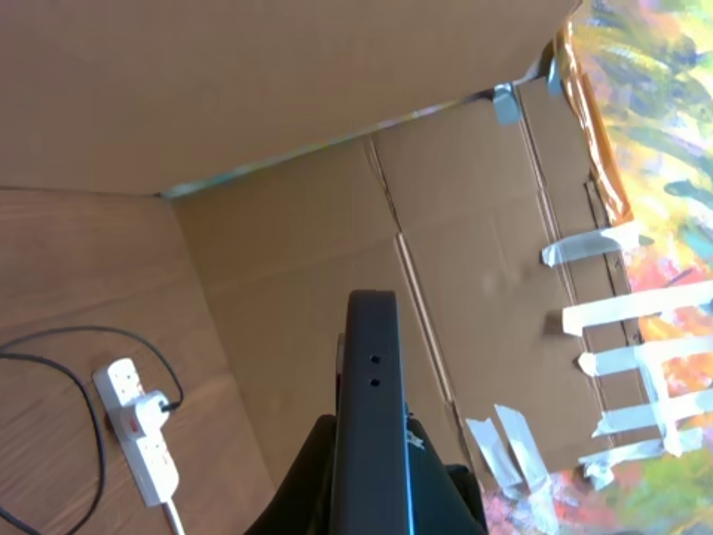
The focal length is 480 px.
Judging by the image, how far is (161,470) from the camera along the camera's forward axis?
683mm

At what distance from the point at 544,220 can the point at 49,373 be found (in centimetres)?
86.9

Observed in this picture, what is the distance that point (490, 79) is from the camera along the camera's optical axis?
873mm

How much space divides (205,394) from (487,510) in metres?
0.647

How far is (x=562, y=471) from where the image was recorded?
40.08 inches

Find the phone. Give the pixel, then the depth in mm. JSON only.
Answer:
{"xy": [373, 390], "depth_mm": 87}

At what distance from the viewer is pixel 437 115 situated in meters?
0.959

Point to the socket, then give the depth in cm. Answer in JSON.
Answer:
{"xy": [140, 433], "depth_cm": 64.0}

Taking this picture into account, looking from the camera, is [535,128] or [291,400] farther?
[291,400]

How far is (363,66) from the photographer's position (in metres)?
0.592

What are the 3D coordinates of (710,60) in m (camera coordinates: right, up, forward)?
(0.712, 0.417, 0.929)

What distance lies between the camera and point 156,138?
0.618m

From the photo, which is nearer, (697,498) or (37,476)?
(37,476)

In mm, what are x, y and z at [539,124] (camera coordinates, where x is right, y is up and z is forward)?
(370, 289, 955)

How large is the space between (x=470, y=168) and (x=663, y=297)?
1.602 feet

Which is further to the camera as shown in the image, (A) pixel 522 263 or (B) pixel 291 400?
(B) pixel 291 400

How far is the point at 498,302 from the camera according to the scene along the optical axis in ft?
3.228

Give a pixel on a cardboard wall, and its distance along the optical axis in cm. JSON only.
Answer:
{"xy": [346, 193], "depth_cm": 98.1}

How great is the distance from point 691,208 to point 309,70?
2.805 feet

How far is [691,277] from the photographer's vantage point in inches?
38.15
